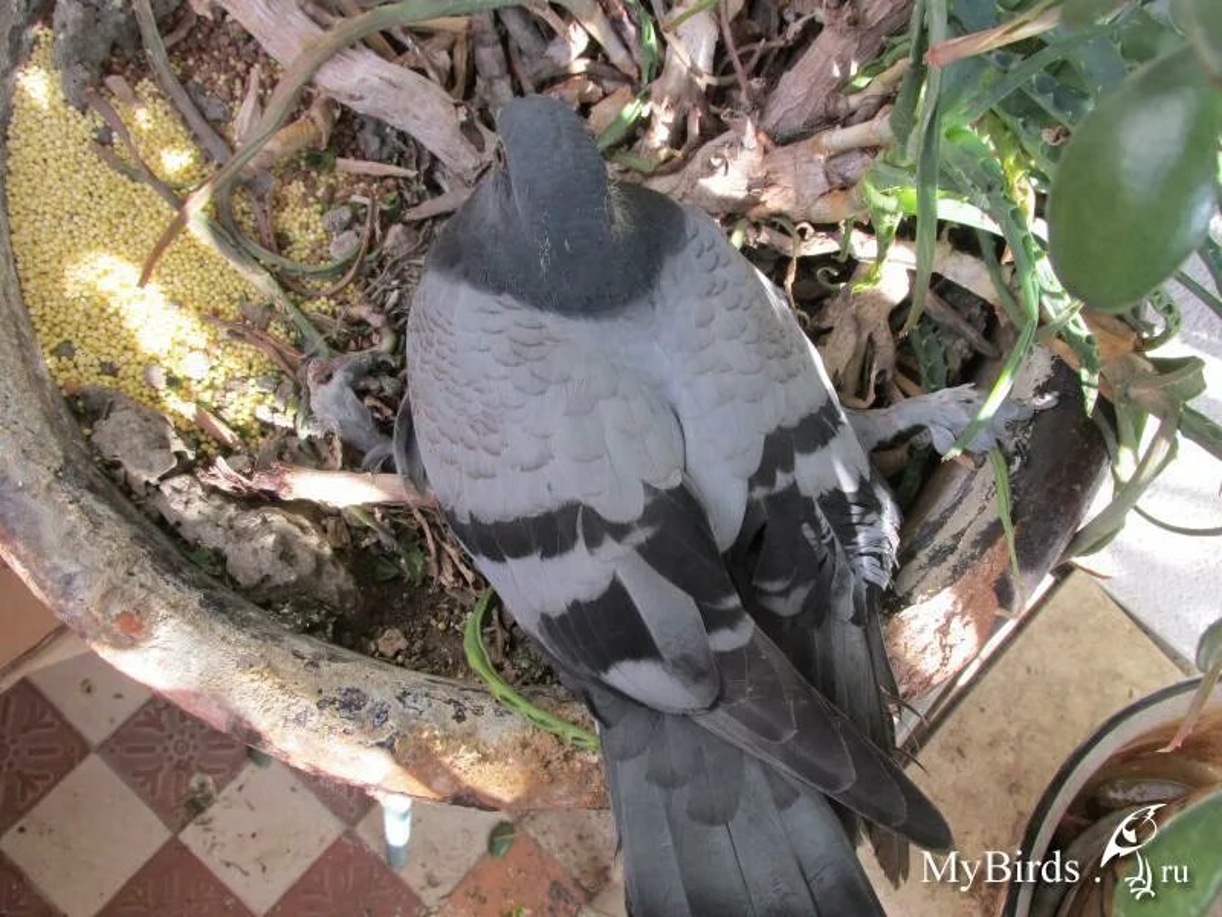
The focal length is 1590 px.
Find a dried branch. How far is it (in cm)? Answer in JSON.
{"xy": [315, 486], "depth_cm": 50.8}
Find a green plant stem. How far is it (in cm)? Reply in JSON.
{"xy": [507, 690], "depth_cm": 47.0}
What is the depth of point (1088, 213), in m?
0.27
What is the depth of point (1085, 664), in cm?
61.7
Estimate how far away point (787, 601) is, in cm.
46.2
